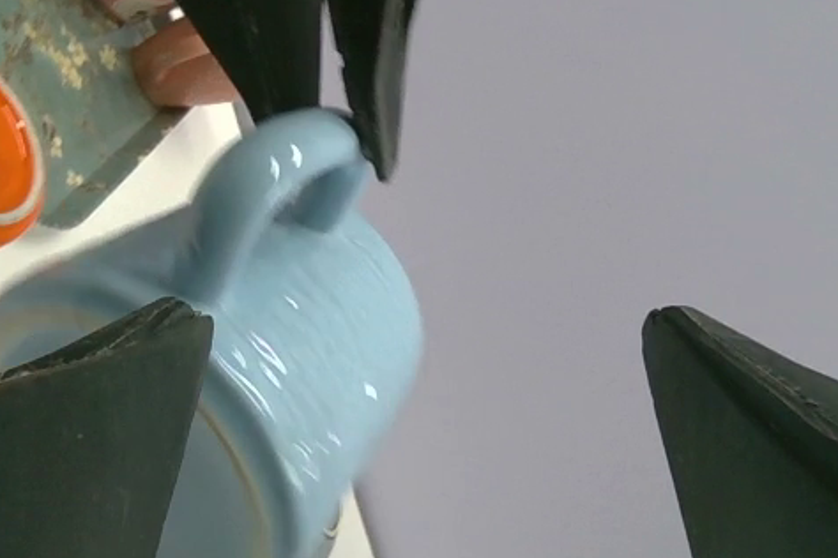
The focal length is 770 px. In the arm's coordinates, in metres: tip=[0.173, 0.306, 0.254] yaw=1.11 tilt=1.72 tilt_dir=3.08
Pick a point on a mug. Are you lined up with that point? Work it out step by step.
Mug: pixel (342, 295)
Spot straight below the gripper: (252, 367)
Gap right in the picture ≈ 0.009 m
Gap up in the picture ≈ 0.036 m
Picture right, in the arm's axes = (cos(yaw), sin(yaw)) = (cos(1.11), sin(1.11)) = (0.445, 0.896)
Picture up, in the arm's axes = (-sin(yaw), cos(yaw)) = (-0.896, 0.445)
Move = gap right · picture right + gap up · picture up = 0.009 · (0.445, 0.896) + 0.036 · (-0.896, 0.445) = (-0.028, 0.024) m
New position = tip + move = (0.173, 0.306) + (-0.028, 0.024) = (0.145, 0.330) m
Distance to move = √((-0.028)² + 0.024²) = 0.037 m
Lined up (within 0.02 m)? 0.037 ≥ 0.02, so no
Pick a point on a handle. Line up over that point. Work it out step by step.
Handle: pixel (296, 161)
Spot straight below the gripper: (252, 367)
Gap right in the picture ≈ -0.031 m (measured in the arm's xy plane; from this camera angle, the point appears right of the landing spot)
Gap up in the picture ≈ 0.026 m
Picture right, in the arm's axes = (cos(yaw), sin(yaw)) = (cos(1.11), sin(1.11)) = (0.445, 0.896)
Picture up, in the arm's axes = (-sin(yaw), cos(yaw)) = (-0.896, 0.445)
Move = gap right · picture right + gap up · picture up = -0.031 · (0.445, 0.896) + 0.026 · (-0.896, 0.445) = (-0.037, -0.016) m
New position = tip + move = (0.173, 0.306) + (-0.037, -0.016) = (0.136, 0.290) m
Distance to move = √((-0.037)² + (-0.016)²) = 0.040 m
Lined up before moving (within 0.02 m)? 0.040 ≥ 0.02, so no
